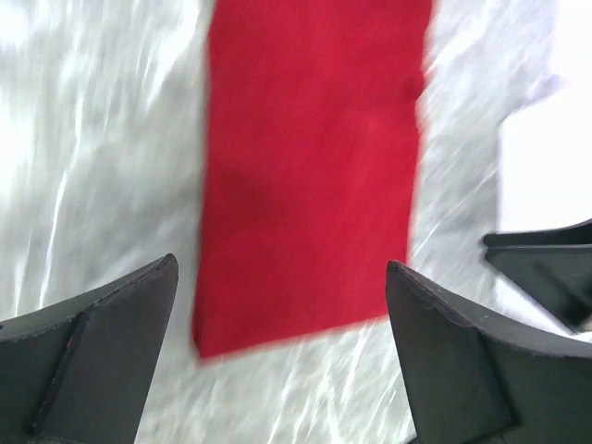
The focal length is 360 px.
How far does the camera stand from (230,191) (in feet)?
0.89

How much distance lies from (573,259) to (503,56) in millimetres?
377

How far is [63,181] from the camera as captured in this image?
0.696 ft

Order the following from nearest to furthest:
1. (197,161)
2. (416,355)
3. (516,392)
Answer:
1. (516,392)
2. (416,355)
3. (197,161)

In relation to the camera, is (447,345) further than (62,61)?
No

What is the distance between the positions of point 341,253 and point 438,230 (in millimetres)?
169

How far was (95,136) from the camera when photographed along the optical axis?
0.22 m

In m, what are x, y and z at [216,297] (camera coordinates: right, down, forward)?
(-0.059, 0.055, 0.274)

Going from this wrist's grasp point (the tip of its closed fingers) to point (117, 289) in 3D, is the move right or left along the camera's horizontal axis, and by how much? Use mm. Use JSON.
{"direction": "left", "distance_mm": 46}

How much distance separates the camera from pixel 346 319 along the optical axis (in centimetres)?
36.1

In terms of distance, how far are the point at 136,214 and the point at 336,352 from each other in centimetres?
23.2

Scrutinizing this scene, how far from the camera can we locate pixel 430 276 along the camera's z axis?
1.464ft

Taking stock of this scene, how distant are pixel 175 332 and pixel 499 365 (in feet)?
0.78

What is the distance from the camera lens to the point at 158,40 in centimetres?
23.7

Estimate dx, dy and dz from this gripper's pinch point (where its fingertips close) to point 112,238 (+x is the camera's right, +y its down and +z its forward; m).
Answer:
(-0.111, -0.009, 0.081)

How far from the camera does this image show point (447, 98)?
1.430ft

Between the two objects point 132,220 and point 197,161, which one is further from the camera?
point 197,161

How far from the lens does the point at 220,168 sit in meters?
0.27

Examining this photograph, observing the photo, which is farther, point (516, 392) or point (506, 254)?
point (506, 254)

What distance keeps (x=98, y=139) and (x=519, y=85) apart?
23.12 inches

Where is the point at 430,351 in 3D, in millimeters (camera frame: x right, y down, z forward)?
(38, 35, 99)

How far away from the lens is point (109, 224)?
0.751 feet

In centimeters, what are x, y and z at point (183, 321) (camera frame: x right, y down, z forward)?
(-8.1, 7.1, 26.3)

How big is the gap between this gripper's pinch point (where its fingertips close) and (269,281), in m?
0.15

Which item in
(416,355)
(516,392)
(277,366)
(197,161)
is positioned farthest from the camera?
(277,366)

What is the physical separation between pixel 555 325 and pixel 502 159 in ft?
0.78

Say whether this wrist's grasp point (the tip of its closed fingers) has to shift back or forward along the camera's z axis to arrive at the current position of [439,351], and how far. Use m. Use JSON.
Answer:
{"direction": "back", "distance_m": 0.057}
